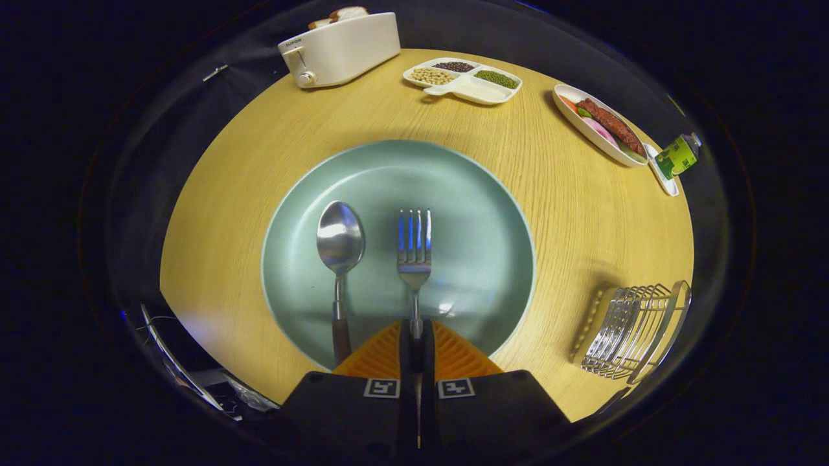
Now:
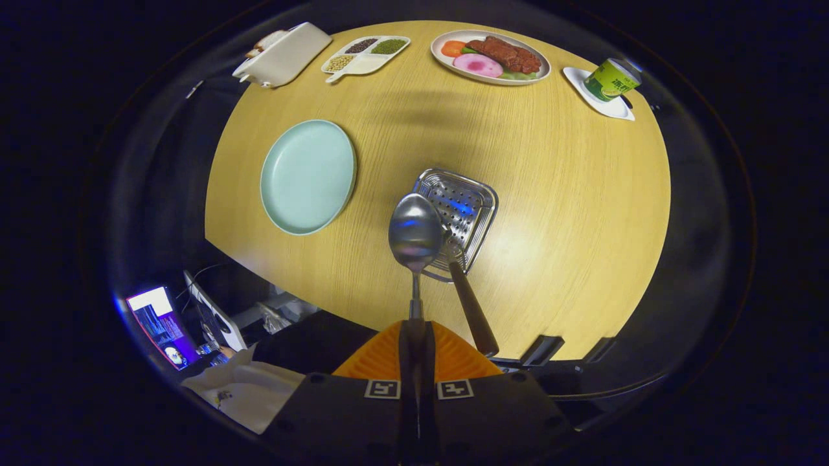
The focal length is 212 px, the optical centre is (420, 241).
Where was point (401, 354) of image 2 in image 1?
on the gripper
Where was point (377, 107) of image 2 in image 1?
[521, 155]
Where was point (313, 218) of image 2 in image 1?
hidden
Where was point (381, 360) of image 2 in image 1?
on the gripper
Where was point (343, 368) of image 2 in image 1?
on the gripper
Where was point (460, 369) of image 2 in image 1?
on the gripper
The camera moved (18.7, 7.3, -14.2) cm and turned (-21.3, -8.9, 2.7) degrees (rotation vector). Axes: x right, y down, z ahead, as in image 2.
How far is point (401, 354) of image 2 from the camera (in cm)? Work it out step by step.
Same point in image 1: it moves with the camera, so can't triangulate
Estimated depth ≈ 9.3 cm
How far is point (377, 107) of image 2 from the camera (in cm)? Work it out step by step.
Same point in image 1: (521, 155)
Lens distortion: too large to triangulate
Estimated depth ≈ 25.9 cm
